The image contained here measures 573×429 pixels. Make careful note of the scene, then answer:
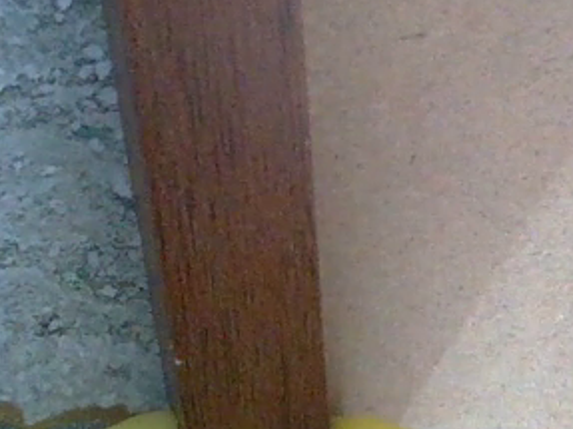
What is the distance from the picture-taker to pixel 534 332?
0.338 ft

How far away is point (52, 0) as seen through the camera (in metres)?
0.07

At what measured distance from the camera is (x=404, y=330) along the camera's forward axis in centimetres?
9.8

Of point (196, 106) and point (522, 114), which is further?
point (522, 114)

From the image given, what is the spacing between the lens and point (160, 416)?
89mm

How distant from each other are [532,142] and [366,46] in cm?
2.4

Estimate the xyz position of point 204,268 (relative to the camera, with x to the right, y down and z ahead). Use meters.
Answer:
(-0.008, 0.005, 0.075)

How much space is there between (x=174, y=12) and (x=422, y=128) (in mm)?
34

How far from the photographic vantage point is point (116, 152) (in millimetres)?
80

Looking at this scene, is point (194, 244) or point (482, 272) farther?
point (482, 272)

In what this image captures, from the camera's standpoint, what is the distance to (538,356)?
4.12 inches

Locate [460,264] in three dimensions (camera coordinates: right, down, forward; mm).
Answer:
(21, 6, 96)

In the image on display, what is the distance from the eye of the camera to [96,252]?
8.4 cm

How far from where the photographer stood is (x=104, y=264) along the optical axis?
0.278 ft

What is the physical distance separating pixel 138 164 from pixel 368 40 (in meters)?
0.03

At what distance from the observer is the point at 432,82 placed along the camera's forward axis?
0.09 metres

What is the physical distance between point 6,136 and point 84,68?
0.033ft

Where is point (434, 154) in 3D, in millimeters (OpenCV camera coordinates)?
(17, -7, 90)

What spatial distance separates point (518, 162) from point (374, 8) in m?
0.03
